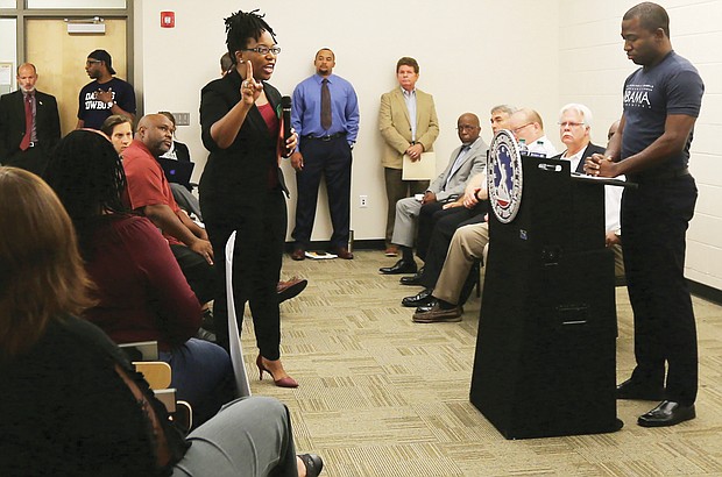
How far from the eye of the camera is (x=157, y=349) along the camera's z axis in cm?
259

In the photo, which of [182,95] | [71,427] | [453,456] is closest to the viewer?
[71,427]

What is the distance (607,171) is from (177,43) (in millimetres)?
5369

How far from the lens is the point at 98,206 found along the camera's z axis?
8.50 ft

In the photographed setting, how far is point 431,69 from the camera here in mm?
8828

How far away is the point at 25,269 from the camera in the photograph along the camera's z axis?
5.50 ft

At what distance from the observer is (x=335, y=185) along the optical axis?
27.9 ft

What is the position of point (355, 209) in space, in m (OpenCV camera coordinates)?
(-0.05, -0.25, 8.84)

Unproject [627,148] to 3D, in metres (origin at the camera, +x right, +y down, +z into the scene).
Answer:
(1.08, -0.37, 4.02)

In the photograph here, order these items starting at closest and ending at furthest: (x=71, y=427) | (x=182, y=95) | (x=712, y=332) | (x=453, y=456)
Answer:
1. (x=71, y=427)
2. (x=453, y=456)
3. (x=712, y=332)
4. (x=182, y=95)

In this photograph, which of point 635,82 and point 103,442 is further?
point 635,82

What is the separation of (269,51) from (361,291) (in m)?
3.15

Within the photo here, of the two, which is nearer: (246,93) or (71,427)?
(71,427)

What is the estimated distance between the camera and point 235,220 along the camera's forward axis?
4055mm

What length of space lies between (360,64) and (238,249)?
16.0 feet

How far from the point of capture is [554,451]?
12.0 ft

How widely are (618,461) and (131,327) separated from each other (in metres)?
1.84

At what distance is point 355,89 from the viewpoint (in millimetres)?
8680

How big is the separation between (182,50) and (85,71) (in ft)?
4.44

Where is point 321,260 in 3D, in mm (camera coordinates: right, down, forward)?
(-327, 181, 8305)

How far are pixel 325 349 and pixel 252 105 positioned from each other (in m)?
1.73

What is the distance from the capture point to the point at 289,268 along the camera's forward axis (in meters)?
7.91
